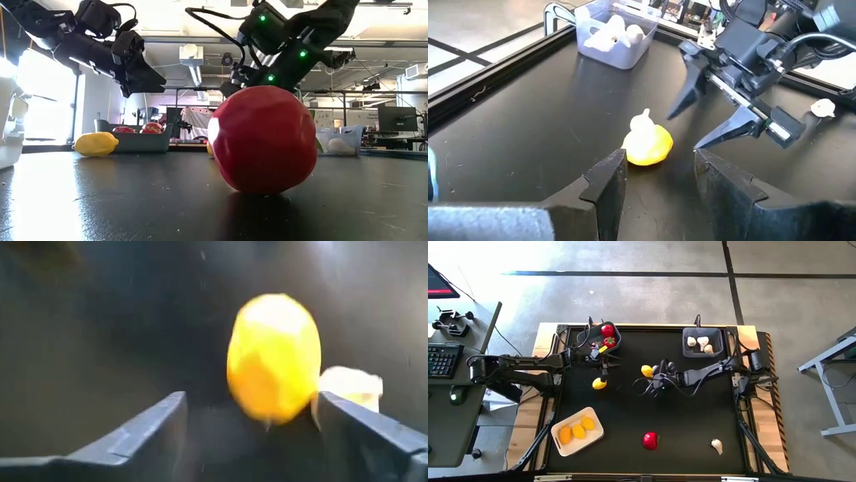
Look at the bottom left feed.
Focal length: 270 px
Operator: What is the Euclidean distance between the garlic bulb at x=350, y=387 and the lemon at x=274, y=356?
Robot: 49 mm.
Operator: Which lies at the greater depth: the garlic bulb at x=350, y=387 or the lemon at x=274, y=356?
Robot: The garlic bulb.
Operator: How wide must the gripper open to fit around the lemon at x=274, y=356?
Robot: 46 mm.
